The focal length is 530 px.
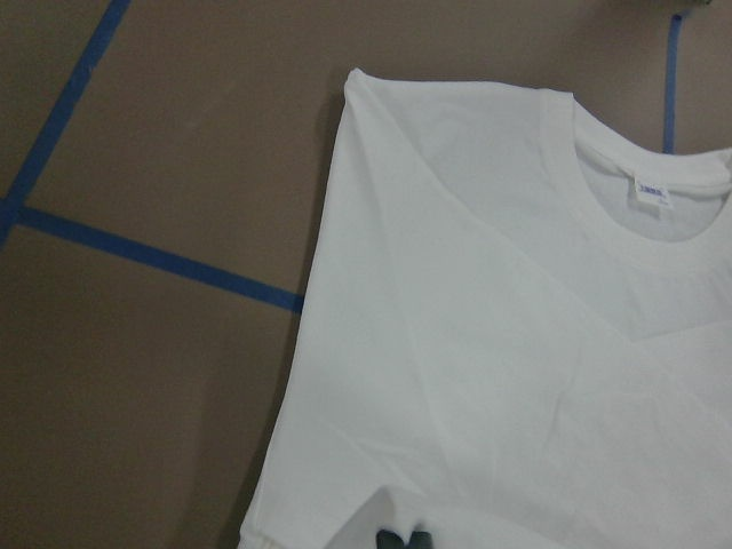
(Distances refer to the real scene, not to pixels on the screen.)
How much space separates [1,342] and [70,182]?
3.51 inches

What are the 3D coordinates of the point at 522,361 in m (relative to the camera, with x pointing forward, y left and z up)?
(0.326, -0.095, -0.052)

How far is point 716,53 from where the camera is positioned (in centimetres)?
46.8

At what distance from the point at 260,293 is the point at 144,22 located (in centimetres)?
18.2

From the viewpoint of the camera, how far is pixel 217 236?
29.8cm

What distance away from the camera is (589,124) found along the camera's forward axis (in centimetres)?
39.5

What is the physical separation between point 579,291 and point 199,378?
0.801 feet

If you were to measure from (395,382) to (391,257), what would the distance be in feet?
0.24

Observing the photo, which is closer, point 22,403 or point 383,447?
point 22,403

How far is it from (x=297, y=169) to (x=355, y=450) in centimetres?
16.7

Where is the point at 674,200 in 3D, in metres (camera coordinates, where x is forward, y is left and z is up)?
(0.398, -0.231, 0.058)

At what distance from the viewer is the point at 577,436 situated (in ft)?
1.06

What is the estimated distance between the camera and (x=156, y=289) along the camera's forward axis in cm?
28.1

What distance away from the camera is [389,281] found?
318 mm

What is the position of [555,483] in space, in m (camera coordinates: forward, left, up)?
(0.313, -0.111, -0.121)

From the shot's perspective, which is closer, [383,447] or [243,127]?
[383,447]

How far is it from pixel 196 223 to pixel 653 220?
0.32 meters

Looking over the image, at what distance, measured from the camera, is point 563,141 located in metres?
0.38

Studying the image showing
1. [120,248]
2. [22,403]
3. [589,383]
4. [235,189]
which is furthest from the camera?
[589,383]

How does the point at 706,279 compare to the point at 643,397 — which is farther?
the point at 706,279

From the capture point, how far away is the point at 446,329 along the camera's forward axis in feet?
1.05

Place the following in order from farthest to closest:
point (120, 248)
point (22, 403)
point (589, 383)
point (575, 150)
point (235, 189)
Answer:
point (575, 150), point (589, 383), point (235, 189), point (120, 248), point (22, 403)

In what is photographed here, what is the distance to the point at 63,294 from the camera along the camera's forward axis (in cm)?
26.9
